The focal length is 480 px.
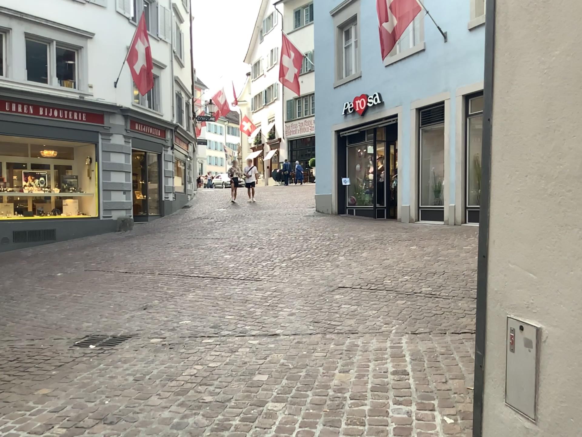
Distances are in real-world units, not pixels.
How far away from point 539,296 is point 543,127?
1.68 feet

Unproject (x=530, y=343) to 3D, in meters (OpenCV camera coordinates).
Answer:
(0.76, 0.39, 1.50)

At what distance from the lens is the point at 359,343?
3.73 meters

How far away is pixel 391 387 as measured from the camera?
2877mm

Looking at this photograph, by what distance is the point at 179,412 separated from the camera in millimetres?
2680

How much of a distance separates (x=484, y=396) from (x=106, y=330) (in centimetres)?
396

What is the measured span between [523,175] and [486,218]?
0.22 metres

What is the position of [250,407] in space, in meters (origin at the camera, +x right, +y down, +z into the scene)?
(-0.20, 1.05, 2.70)

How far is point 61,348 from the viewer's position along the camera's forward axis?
418 cm

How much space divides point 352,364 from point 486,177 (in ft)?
6.49

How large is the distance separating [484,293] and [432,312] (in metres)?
2.91

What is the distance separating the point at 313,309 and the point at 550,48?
12.5 feet

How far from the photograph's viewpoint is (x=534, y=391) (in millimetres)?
1482

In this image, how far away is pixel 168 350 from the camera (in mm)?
3949

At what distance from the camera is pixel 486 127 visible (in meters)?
1.68

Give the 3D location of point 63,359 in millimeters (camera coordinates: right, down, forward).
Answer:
(-1760, 1113, 3816)

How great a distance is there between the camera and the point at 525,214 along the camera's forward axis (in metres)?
1.53

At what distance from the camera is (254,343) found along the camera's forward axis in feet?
13.0
